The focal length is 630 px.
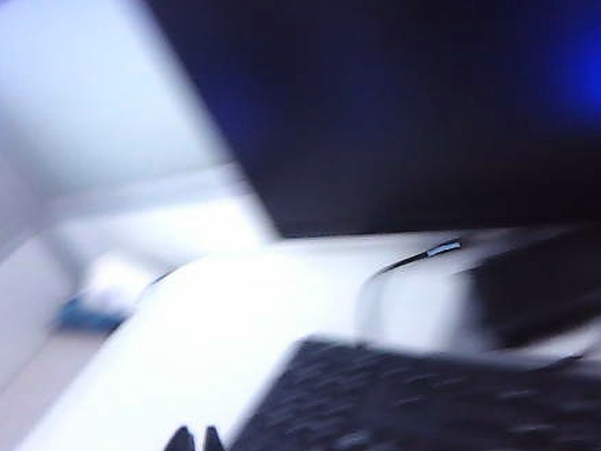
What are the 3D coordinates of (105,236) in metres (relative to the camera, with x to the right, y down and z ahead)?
(-0.253, 0.015, 0.800)

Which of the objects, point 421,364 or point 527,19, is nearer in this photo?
point 527,19

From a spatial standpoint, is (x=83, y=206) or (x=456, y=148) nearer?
(x=456, y=148)

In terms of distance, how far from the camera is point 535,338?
415mm

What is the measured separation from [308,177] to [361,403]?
0.156 m

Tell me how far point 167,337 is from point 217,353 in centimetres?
8.3

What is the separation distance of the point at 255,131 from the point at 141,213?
34.0 centimetres

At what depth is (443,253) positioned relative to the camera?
544 mm

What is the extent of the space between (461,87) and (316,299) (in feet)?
0.883

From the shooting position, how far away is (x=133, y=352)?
0.620 meters

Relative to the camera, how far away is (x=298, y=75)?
0.393m

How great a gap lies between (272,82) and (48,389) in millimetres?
515

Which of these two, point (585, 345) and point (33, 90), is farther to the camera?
point (33, 90)

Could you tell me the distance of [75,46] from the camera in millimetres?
623

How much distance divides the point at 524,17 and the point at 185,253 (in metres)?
0.515

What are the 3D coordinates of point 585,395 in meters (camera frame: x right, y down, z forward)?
(0.151, 0.090, 0.351)

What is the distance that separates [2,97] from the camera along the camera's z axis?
2.415ft

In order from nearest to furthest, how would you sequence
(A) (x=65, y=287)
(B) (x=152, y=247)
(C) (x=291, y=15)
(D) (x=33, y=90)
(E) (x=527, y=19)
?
(E) (x=527, y=19)
(C) (x=291, y=15)
(D) (x=33, y=90)
(B) (x=152, y=247)
(A) (x=65, y=287)

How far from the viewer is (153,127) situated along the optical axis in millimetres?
650

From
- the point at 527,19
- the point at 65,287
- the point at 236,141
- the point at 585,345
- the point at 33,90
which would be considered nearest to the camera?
the point at 527,19

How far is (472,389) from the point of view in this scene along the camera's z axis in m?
0.385

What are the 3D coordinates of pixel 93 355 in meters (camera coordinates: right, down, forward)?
(-0.253, 0.158, 0.759)

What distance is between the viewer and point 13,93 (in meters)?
0.722
